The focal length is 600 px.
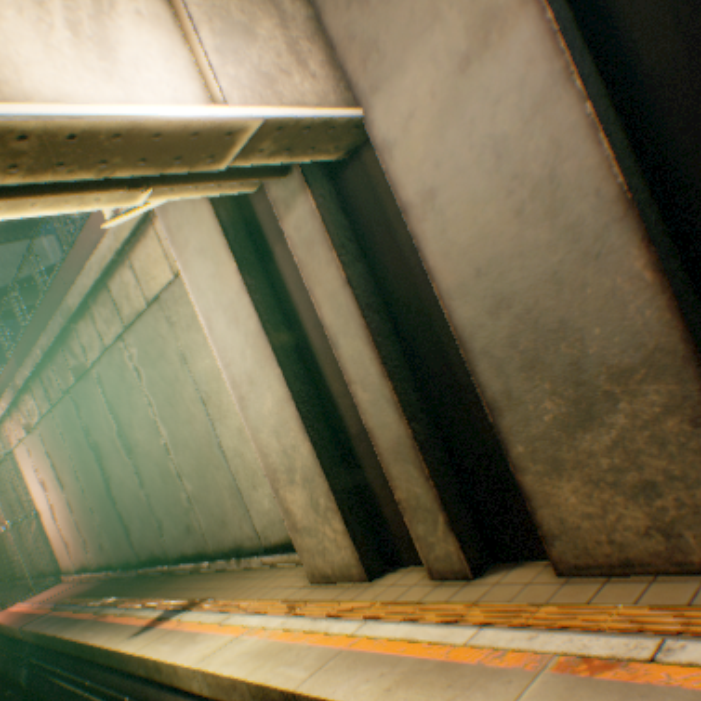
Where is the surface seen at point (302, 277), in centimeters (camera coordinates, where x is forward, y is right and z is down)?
(671, -56, -78)

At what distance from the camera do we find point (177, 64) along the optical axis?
426cm

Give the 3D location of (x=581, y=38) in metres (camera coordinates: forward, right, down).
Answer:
(4.20, 1.50, -2.03)

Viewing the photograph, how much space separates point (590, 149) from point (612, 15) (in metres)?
0.86

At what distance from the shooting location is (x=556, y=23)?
4.02 m

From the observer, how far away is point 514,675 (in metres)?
3.72

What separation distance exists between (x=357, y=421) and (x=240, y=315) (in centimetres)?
189

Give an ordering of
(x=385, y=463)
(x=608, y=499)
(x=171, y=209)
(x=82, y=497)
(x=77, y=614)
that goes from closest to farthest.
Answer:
1. (x=608, y=499)
2. (x=385, y=463)
3. (x=171, y=209)
4. (x=77, y=614)
5. (x=82, y=497)

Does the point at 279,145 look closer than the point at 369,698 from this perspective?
No

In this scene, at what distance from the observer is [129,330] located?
11143 mm

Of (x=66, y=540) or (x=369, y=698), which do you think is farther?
(x=66, y=540)

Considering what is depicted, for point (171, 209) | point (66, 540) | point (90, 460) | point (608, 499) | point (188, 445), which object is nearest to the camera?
point (608, 499)

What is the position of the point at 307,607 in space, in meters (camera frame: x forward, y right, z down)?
(6.54, -0.50, 2.94)

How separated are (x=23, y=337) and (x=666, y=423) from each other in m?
16.8

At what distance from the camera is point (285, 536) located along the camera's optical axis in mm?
9136

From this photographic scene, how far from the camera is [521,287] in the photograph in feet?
14.9

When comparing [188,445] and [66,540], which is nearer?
[188,445]

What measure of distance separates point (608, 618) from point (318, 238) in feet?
13.1

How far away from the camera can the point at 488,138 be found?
14.6 ft

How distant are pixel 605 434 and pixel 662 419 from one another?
0.41 metres

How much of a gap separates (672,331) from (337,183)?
11.1ft

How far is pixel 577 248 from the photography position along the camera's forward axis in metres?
4.20

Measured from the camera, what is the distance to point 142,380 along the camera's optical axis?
1132 cm
